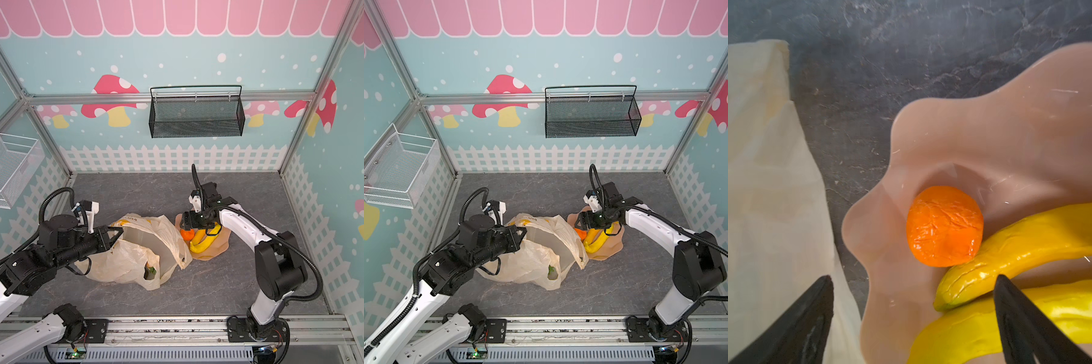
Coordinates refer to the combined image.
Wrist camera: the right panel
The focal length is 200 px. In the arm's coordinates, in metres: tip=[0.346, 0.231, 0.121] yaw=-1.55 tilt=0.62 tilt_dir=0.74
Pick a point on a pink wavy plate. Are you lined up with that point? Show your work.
Pink wavy plate: at (1036, 126)
Where the gripper would land if it went straight down: (944, 248)
Gap right in the picture: about 0.057 m
Gap up in the picture: about 0.077 m
Picture right, in the arm's axes = (cos(yaw), sin(yaw)) = (cos(-1.55), sin(-1.55)) = (0.021, -1.000)
Picture up, in the arm's axes = (-sin(yaw), cos(yaw)) = (1.000, 0.021)
Move = gap right * picture right + gap up * picture up = 0.057 * (0.021, -1.000) + 0.077 * (1.000, 0.021) = (0.078, -0.055) m
New position = tip + move = (0.346, 0.231) + (0.078, -0.055) = (0.424, 0.176) m
Length of the move = sqrt(0.078^2 + (-0.055)^2) = 0.095 m
Lined up (within 0.02 m)? 0.095 >= 0.02, so no
